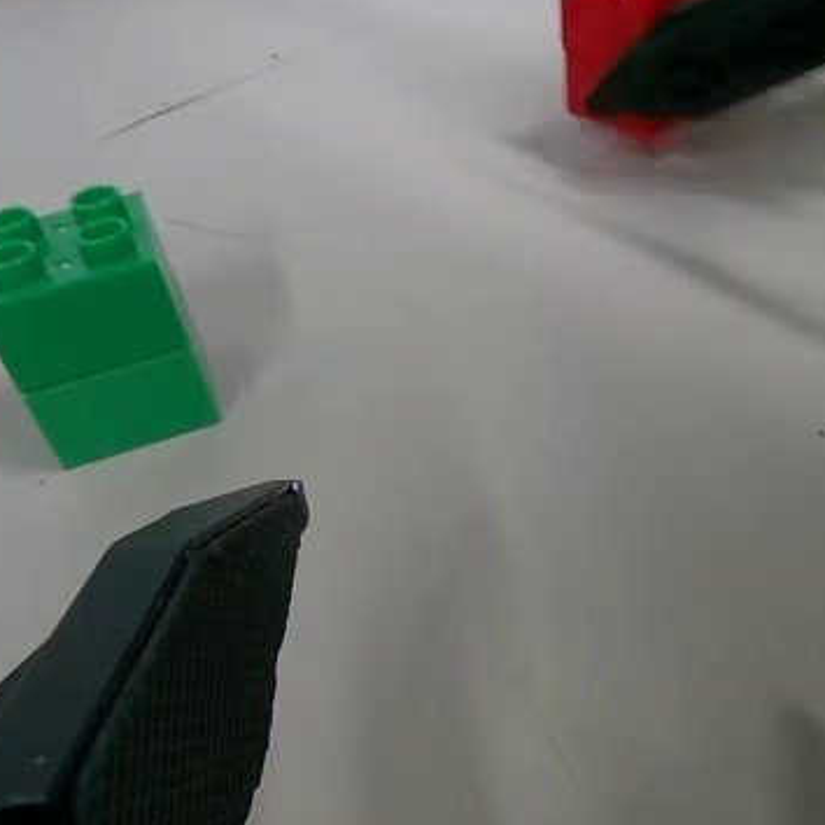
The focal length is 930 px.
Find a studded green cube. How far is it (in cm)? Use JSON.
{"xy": [80, 306], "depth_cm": 15.9}
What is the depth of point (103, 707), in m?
0.061
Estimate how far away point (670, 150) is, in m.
0.259
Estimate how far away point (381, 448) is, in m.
0.179
